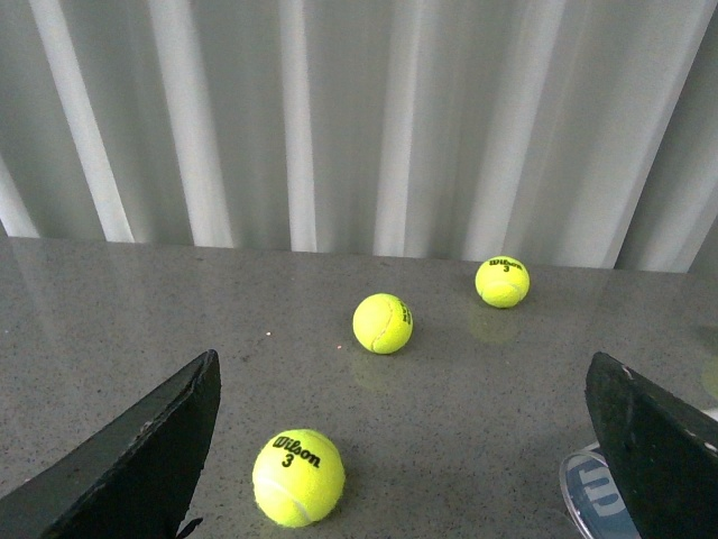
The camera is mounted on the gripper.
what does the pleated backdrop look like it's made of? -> it looks like it's made of fabric.
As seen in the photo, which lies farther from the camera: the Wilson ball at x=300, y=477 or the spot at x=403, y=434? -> The spot at x=403, y=434.
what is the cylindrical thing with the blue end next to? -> it's next to the gripper's right finger, which partly covers it.
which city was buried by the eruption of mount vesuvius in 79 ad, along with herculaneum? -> pompeii was buried by that eruption.
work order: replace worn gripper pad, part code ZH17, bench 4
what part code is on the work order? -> the part code is ZH17.
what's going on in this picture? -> a dark gripper is reaching over a dark speckled surface with a few bright yellow-green balls and a partly hidden cylindrical object on it, in front of a pale grey curtain.
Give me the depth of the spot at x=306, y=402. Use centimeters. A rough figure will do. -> About 45 cm.
